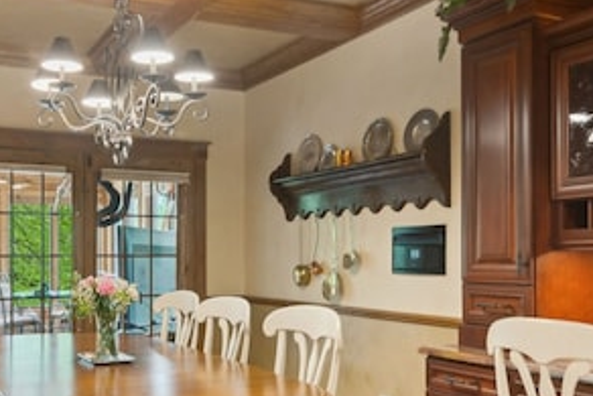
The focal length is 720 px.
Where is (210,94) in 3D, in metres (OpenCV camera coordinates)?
(-0.73, -0.86, 6.04)

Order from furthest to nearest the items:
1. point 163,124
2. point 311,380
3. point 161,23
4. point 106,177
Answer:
point 106,177
point 161,23
point 163,124
point 311,380

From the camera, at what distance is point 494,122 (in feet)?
10.4

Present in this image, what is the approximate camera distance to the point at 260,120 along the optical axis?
5.92 metres

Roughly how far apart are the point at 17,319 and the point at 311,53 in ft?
9.64

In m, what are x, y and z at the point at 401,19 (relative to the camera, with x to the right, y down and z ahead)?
(0.59, -1.03, 4.38)

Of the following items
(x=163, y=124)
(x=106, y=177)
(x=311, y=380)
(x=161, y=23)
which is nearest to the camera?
(x=311, y=380)

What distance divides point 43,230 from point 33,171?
455 millimetres

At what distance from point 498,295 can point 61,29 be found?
3.33 meters

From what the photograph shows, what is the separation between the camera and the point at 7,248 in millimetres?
5180

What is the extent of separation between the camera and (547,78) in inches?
122

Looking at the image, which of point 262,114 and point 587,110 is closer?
point 587,110

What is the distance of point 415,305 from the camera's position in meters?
4.17

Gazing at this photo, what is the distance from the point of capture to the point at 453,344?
384 centimetres

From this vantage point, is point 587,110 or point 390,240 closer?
point 587,110

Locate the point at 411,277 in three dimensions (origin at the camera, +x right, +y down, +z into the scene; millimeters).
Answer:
(644, 462, 4216)

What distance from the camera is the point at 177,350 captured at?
3.55m

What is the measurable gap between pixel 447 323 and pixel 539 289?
98 centimetres

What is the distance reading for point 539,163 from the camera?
3.04 meters

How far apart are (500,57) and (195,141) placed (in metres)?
3.21

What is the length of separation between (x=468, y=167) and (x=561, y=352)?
1.22 metres

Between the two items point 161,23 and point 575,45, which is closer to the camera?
point 575,45

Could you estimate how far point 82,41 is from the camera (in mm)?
5077
